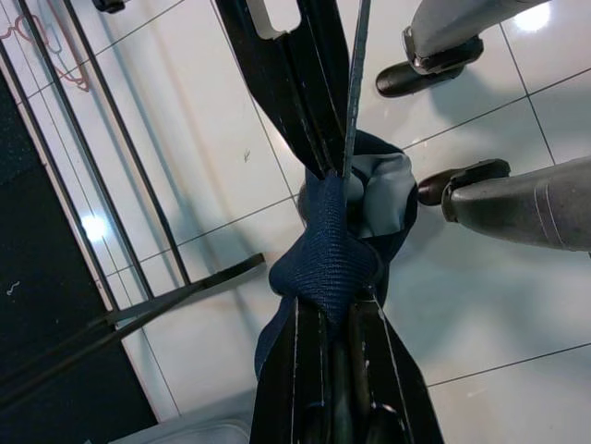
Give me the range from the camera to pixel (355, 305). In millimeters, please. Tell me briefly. Estimated at 85 mm.
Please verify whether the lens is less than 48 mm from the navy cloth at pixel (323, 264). No
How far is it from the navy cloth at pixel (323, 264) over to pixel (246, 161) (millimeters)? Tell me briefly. Straight line: 844 mm.
